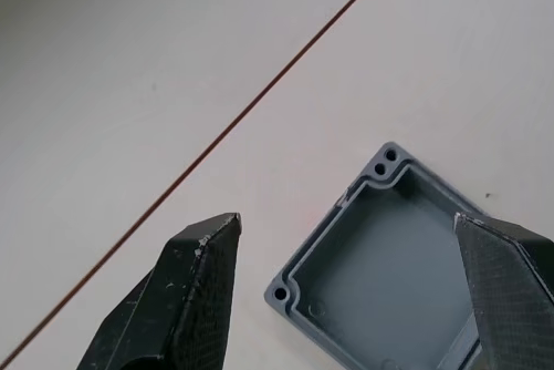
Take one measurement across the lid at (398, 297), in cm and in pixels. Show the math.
Actual size ≈ 7.5 cm
Endpoints: (344, 365), (473, 205)
Size in pixels = √((473 - 344)² + (365 - 205)²) = 206 px
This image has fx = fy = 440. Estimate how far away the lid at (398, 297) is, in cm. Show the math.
Distance = focal length × actual size / size in pixels = 440 × 7.5 / 206 = 16.0 cm
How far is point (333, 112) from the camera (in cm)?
17.6
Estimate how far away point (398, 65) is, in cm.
18.5
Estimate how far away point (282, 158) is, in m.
0.169
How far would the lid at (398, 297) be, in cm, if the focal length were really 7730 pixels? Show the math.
Distance = focal length × actual size / size in pixels = 7730 × 7.5 / 206 = 281.4 cm
